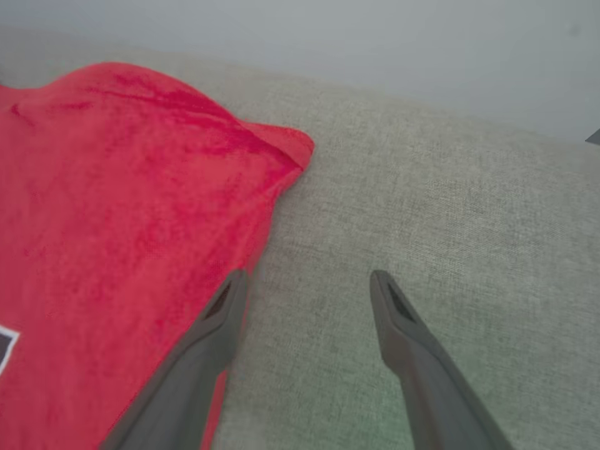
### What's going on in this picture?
A gripper's two fingers are held open above a grey-green fabric surface, with a bright red cloth lying on the left and a plain pale area behind.

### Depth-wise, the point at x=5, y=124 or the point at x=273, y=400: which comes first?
The point at x=273, y=400, it seems.

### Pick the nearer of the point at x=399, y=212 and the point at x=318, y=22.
That's the point at x=399, y=212.

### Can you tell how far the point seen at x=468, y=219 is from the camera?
That's 6.8 inches.

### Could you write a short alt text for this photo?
Two dark gripper fingers reach over a woven surface beside a piece of soft fabric.

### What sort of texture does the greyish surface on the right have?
A fine, woven fabric texture

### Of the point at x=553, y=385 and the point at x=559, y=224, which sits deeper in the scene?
The point at x=559, y=224 lies farther out.

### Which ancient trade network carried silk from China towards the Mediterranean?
It was the Silk Road, a network of routes linking East Asia with the West.

